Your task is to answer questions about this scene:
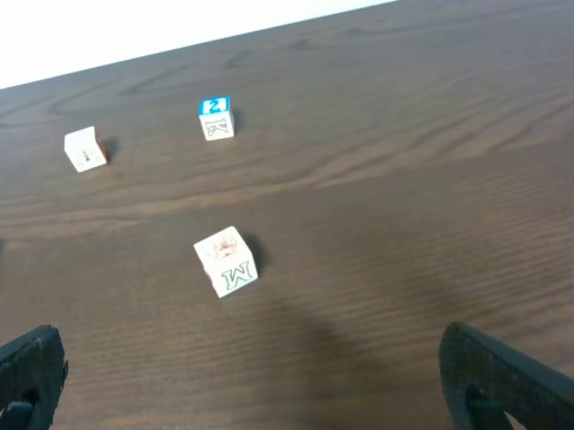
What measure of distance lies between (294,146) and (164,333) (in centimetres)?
20.4

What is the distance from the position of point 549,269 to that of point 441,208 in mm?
74

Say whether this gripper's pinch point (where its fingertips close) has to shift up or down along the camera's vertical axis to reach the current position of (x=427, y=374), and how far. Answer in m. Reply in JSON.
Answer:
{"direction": "down", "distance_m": 0.052}

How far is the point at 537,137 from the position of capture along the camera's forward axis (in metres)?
0.340

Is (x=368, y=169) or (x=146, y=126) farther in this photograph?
(x=146, y=126)

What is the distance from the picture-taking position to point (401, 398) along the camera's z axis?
21.0 cm

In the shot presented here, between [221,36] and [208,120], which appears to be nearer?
[208,120]

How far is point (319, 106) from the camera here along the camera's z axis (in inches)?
15.90

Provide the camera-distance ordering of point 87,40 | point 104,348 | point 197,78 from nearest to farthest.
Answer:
point 104,348 → point 197,78 → point 87,40

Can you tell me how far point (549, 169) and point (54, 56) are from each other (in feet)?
2.017

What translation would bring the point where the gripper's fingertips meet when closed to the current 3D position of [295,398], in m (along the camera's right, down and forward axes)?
(0.015, 0.066, 0.119)

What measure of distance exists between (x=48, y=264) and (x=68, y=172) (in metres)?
0.119

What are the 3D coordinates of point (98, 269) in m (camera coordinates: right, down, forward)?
(-0.145, 0.042, 0.285)

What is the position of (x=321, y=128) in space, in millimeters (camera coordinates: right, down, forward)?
(32, -84, 379)

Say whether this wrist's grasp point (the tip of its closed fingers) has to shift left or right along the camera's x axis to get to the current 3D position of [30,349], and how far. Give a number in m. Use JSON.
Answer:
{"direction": "left", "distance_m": 0.047}

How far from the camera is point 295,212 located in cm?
30.8

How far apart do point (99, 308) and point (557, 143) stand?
0.376m

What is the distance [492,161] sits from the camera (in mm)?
326

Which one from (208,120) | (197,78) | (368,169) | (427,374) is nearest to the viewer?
(427,374)

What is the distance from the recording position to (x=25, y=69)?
536 millimetres

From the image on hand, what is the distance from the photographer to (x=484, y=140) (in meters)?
0.345

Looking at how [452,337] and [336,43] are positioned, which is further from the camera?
[336,43]

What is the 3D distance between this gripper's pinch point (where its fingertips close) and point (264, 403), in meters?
0.137

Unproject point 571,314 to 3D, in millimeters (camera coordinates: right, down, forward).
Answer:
(159, 56, 236)

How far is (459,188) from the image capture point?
1.017 feet

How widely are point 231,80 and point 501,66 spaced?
0.952 ft

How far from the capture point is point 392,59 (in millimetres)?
454
